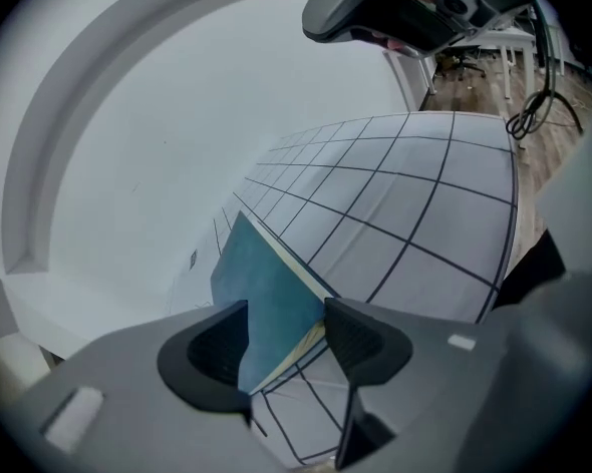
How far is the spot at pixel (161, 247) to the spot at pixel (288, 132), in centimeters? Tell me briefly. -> Approximately 64 cm.
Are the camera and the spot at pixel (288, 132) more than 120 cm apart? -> no
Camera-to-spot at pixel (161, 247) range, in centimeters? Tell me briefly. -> Somewhere near 43 cm.
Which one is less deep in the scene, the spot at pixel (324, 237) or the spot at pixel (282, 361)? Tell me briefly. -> The spot at pixel (282, 361), by the look of it.
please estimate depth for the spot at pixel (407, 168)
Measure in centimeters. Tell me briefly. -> 12 cm.
